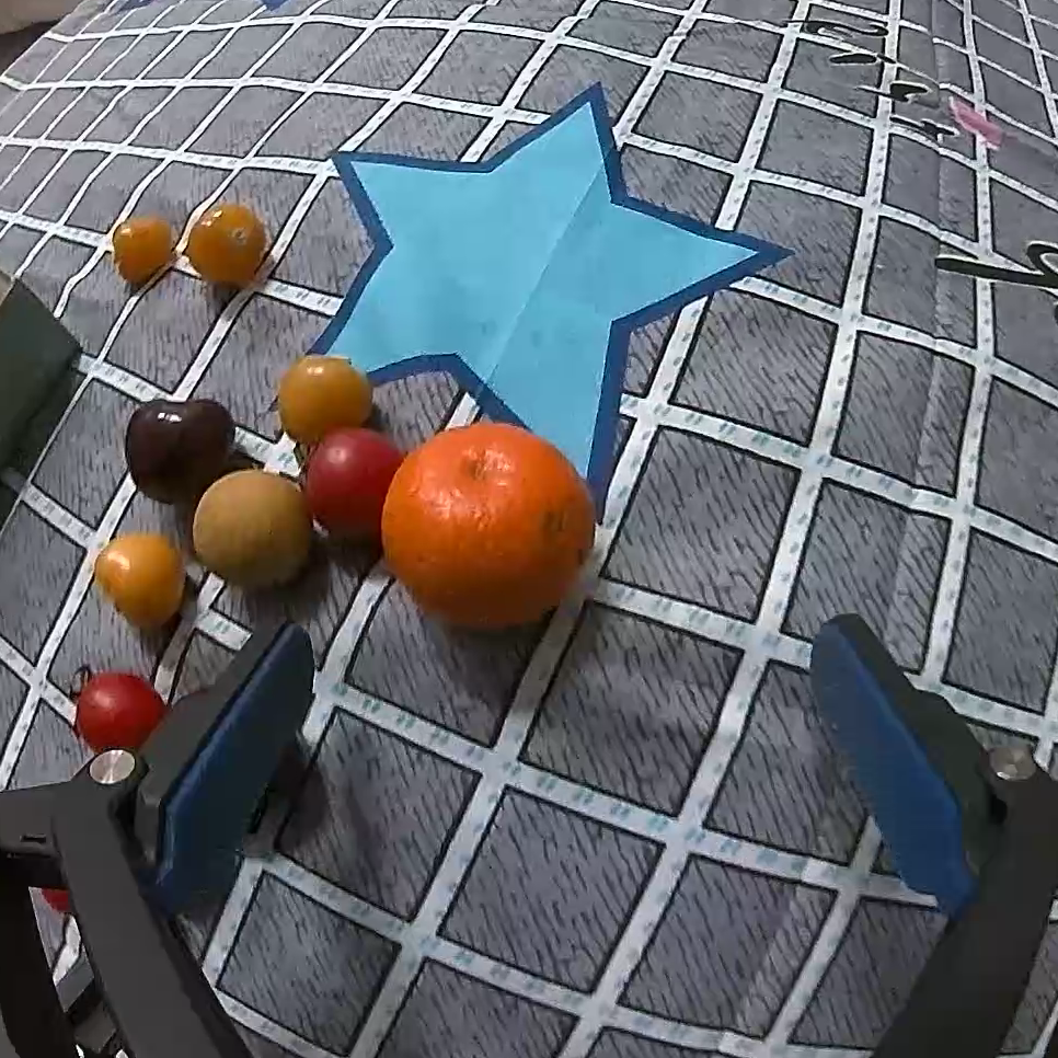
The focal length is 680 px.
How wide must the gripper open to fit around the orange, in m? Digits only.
0.038
